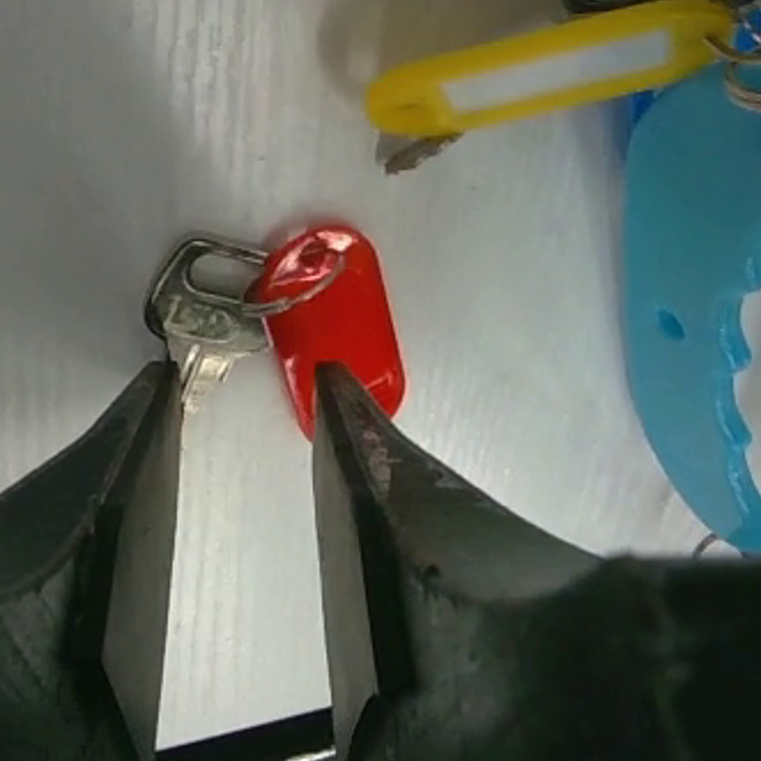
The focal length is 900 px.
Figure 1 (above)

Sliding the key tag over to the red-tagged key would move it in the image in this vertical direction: down.
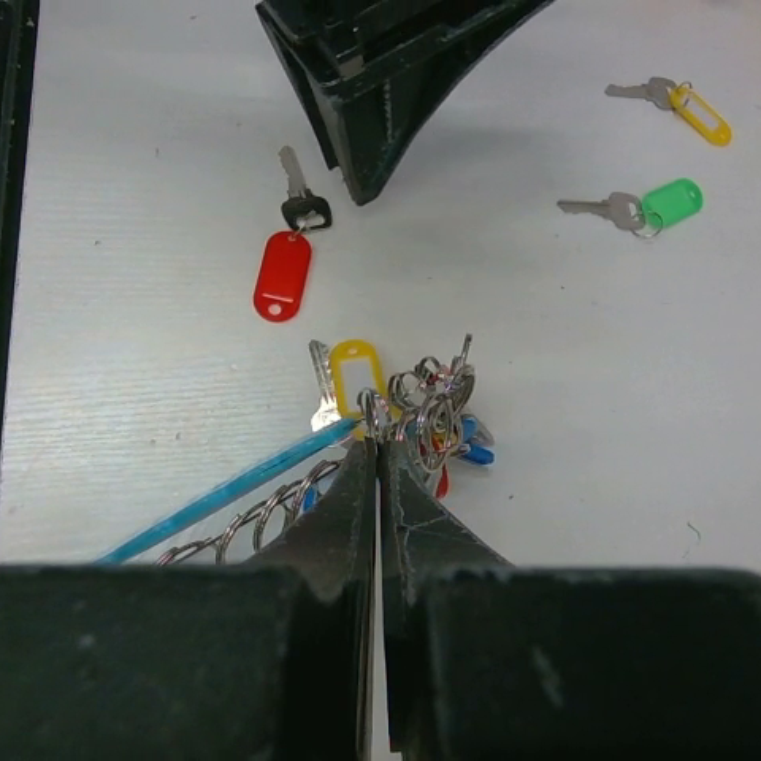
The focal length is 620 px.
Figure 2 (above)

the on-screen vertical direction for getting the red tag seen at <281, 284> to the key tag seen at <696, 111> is up
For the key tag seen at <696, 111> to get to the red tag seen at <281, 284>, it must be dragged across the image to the left.
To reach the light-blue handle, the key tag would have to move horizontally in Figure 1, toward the right.
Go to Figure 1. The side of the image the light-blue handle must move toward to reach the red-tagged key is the left.
